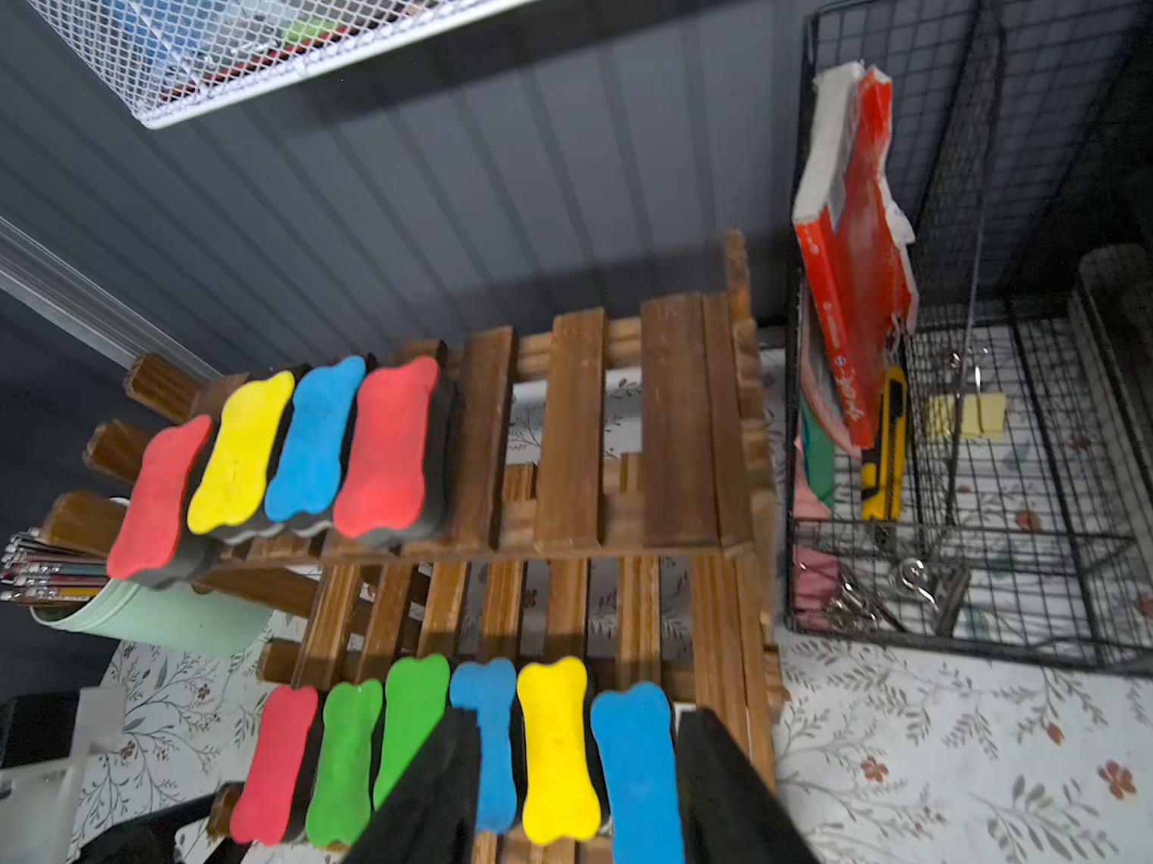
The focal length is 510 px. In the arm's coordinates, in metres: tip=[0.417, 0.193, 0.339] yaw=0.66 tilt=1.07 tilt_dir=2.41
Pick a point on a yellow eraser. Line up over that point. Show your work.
Yellow eraser: pixel (562, 800)
Going straight down, the gripper lands at: (725, 784)
Error right in the picture ≈ -0.061 m
Error up in the picture ≈ -0.010 m
Picture right, in the arm's axes = (cos(yaw), sin(yaw)) = (cos(0.66), sin(0.66)) = (0.790, 0.613)
Picture up, in the arm's axes = (-sin(yaw), cos(yaw)) = (-0.613, 0.790)
Move = error right × picture right + error up × picture up = -0.061 × (0.790, 0.613) + (-0.010) × (-0.613, 0.790) = (-0.042, -0.045) m
New position = tip + move = (0.417, 0.193) + (-0.042, -0.045) = (0.375, 0.148) m
Length of the move = √((-0.042)² + (-0.045)²) = 0.062 m
Already lined up (within 0.02 m)? 0.062 ≥ 0.02, so no
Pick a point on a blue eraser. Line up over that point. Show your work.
Blue eraser: pixel (481, 690)
Going straight down, the gripper lands at: (725, 784)
Error right in the picture ≈ -0.107 m
Error up in the picture ≈ 0.035 m
Picture right, in the arm's axes = (cos(yaw), sin(yaw)) = (cos(0.66), sin(0.66)) = (0.790, 0.613)
Picture up, in the arm's axes = (-sin(yaw), cos(yaw)) = (-0.613, 0.790)
Move = error right × picture right + error up × picture up = -0.107 × (0.790, 0.613) + 0.035 × (-0.613, 0.790) = (-0.106, -0.038) m
New position = tip + move = (0.417, 0.193) + (-0.106, -0.038) = (0.311, 0.155) m
Length of the move = √((-0.106)² + (-0.038)²) = 0.113 m
Already lined up (within 0.02 m)? 0.113 ≥ 0.02, so no
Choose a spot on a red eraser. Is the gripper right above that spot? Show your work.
Red eraser: pixel (265, 803)
Going straight down, the gripper lands at: (725, 784)
Error right in the picture ≈ -0.228 m
Error up in the picture ≈ -0.014 m
Picture right, in the arm's axes = (cos(yaw), sin(yaw)) = (cos(0.66), sin(0.66)) = (0.790, 0.613)
Picture up, in the arm's axes = (-sin(yaw), cos(yaw)) = (-0.613, 0.790)
Move = error right × picture right + error up × picture up = -0.228 × (0.790, 0.613) + (-0.014) × (-0.613, 0.790) = (-0.172, -0.151) m
New position = tip + move = (0.417, 0.193) + (-0.172, -0.151) = (0.245, 0.042) m
Length of the move = √((-0.172)² + (-0.151)²) = 0.229 m
Lined up (within 0.02 m)? 0.229 ≥ 0.02, so no
